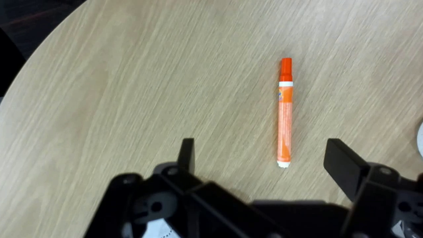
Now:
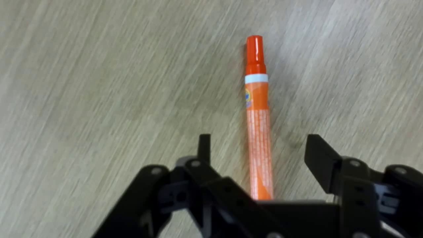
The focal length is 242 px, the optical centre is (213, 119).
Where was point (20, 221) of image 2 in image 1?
[141, 159]
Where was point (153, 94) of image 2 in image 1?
[222, 89]
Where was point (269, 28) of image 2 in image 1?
[296, 51]
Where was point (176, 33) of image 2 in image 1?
[238, 52]
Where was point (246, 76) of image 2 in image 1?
[280, 82]
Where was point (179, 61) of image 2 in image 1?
[239, 69]
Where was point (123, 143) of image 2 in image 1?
[202, 117]
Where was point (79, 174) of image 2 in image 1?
[176, 133]
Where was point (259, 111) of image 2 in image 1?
[286, 103]
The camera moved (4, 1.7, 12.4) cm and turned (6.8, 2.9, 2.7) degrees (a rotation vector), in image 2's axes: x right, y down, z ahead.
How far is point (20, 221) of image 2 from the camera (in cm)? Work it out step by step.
Match in image 1: (141, 159)
Lens distortion: small
With the camera's turn undone = (141, 159) rotated by (-6.8, -2.9, -2.7) degrees = (128, 194)
Disparity in x = 128 - 20 = 108 px
Pixels from centre = 128 - 213 = -85 px
Depth = (focal length * move right - pixels from centre * move ahead) / disparity = (242 * 4 - (-85) * 12.4) / 108 = (968 - (-1054)) / 108 = 2022 / 108 = 18.7 cm
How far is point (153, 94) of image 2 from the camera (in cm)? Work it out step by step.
Match in image 1: (222, 89)
Lens distortion: small
With the camera's turn undone = (222, 89) rotated by (-6.8, -2.9, -2.7) degrees = (209, 118)
Disparity in x = 209 - 153 = 56 px
Pixels from centre = 209 - 213 = -4 px
Depth = (focal length * move right - pixels from centre * move ahead) / disparity = (242 * 4 - (-4) * 12.4) / 56 = (968 - (-49.6)) / 56 = 1017.6 / 56 = 18.2 cm
